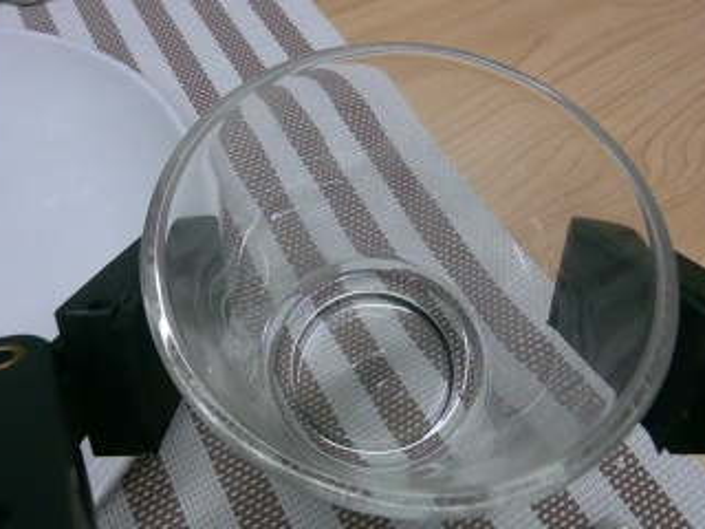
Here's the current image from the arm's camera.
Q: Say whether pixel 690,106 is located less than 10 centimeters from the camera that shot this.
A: no
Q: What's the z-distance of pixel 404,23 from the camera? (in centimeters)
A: Somewhere near 21.4 centimeters.
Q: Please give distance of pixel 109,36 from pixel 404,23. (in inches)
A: It comes to 5.1 inches.
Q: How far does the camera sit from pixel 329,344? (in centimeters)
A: The depth is 14.2 centimeters.
